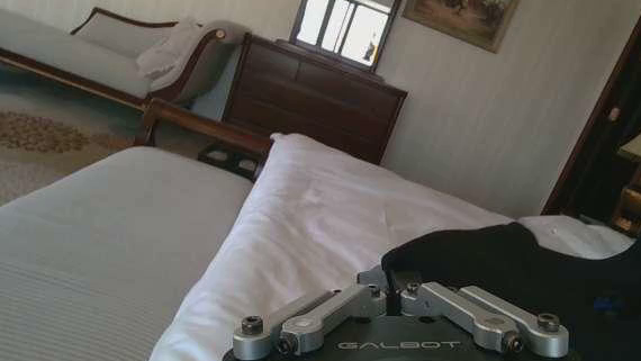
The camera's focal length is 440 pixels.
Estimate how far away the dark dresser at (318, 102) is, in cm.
297.7
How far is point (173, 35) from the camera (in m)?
2.99
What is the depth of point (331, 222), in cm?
100.5
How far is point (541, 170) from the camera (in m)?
3.73
